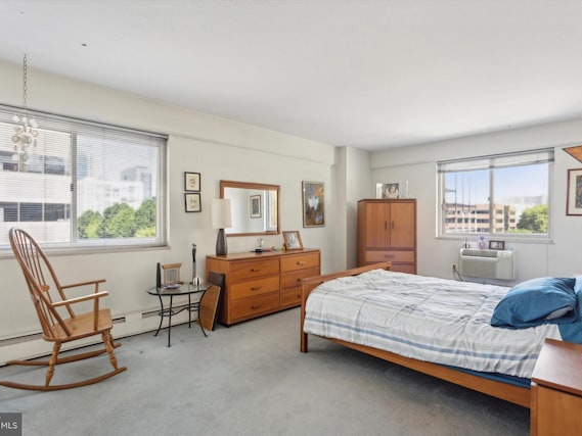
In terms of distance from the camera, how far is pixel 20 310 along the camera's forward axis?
2697 millimetres

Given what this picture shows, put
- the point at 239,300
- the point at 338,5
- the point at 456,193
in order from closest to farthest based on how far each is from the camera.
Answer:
the point at 338,5
the point at 239,300
the point at 456,193

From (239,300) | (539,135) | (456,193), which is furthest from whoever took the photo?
(456,193)

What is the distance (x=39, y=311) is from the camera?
2158 millimetres

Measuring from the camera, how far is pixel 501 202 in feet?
16.6

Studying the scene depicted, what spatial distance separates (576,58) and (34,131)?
445cm

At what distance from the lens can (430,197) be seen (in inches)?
221

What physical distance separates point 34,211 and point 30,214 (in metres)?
0.04

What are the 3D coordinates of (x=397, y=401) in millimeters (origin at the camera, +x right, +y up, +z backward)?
(713, -1241, -2163)

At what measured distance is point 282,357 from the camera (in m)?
2.82

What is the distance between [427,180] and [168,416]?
205 inches

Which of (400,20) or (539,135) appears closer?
(400,20)

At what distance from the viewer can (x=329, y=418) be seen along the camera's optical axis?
197 centimetres

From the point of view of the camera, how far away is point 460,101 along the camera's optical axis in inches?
143

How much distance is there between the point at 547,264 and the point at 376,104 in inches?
132

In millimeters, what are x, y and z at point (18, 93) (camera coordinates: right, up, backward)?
(-2353, 1078, -2636)

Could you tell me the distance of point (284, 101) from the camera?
3.55m

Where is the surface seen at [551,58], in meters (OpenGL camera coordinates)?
(2.12, 1.30, -2.67)

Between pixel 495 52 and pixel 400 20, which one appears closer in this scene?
pixel 400 20

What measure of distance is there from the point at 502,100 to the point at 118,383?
463 centimetres

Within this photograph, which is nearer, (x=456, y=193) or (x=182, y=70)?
(x=182, y=70)

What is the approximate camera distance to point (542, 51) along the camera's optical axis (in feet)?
8.38

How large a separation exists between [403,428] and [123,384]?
197 centimetres
